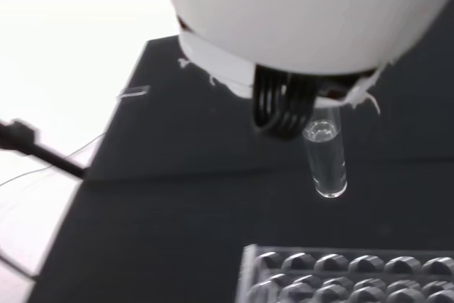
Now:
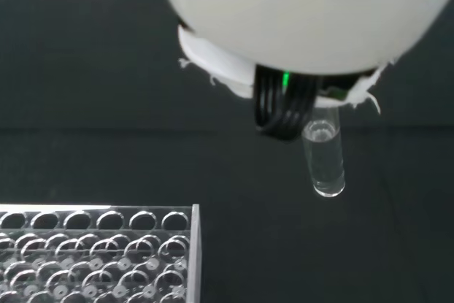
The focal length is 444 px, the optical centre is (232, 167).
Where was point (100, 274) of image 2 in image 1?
out of view
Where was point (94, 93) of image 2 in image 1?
[397, 120]
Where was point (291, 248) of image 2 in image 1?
out of view
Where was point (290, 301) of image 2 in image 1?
out of view
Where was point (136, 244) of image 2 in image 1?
out of view
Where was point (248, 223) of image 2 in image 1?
out of view
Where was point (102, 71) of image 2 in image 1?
[397, 95]
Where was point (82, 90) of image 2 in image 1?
[381, 118]
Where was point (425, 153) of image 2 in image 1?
out of view
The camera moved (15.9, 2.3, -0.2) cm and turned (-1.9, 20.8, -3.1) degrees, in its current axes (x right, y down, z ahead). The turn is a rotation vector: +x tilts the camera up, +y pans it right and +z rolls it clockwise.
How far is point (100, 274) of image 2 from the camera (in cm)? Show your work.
In image 1: out of view, so can't triangulate
Depth by eye ≈ 37.7 cm
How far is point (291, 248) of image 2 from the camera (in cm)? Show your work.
In image 1: out of view, so can't triangulate
Depth by eye ≈ 40.1 cm
